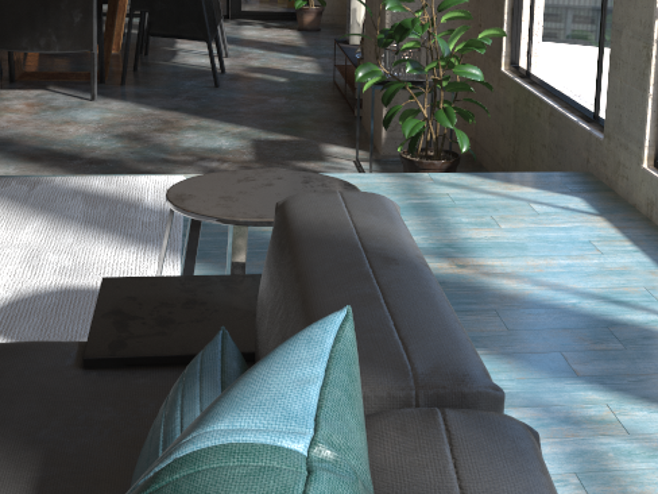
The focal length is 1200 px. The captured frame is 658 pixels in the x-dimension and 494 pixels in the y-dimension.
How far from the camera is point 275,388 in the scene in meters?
0.97

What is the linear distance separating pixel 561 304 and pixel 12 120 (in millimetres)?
5301

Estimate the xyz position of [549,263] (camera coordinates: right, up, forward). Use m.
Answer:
(0.71, -0.06, 3.84)

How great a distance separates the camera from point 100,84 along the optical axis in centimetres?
926

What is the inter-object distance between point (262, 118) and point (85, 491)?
6.63 meters

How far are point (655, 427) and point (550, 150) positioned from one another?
3031 mm

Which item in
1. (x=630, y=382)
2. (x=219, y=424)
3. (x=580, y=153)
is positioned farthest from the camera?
(x=580, y=153)

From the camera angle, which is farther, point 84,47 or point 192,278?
point 84,47

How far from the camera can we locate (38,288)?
3550mm

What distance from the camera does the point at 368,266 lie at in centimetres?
163

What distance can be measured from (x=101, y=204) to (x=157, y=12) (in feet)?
16.3

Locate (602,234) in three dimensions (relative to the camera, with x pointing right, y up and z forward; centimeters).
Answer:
(96, 4, 417)

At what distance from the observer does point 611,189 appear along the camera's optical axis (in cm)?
476

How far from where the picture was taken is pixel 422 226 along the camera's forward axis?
4.23 metres

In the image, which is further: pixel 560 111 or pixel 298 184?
pixel 560 111

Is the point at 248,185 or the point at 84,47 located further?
the point at 84,47

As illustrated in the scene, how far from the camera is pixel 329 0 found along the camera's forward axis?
43.2 ft

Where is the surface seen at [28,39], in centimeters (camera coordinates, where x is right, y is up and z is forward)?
(-210, 146, 852)

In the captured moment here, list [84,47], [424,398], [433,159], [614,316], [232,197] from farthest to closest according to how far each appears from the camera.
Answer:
[84,47], [433,159], [614,316], [232,197], [424,398]

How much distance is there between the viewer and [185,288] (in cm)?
243

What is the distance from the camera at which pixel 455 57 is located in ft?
20.2

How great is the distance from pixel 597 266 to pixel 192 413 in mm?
2595

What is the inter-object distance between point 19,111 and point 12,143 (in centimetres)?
98
